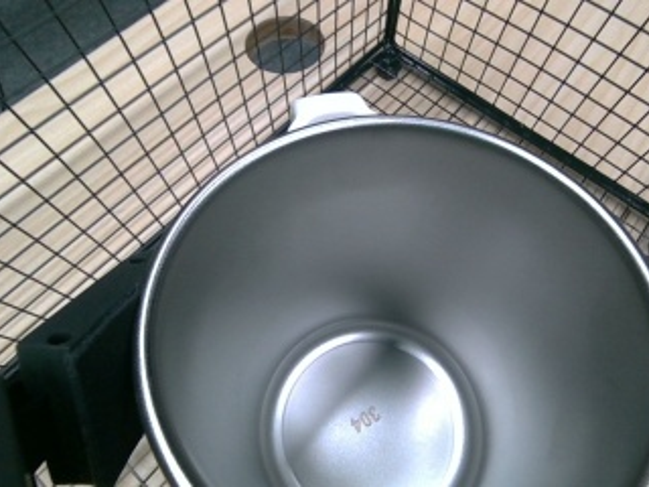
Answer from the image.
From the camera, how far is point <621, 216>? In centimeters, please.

22.1

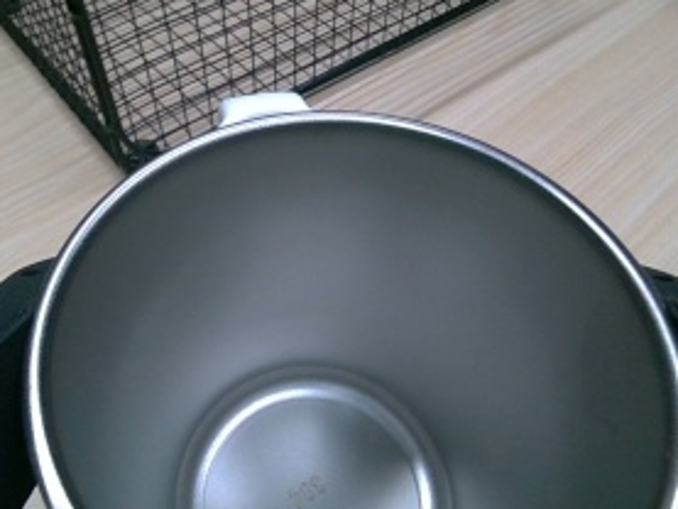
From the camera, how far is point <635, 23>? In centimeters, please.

35.6

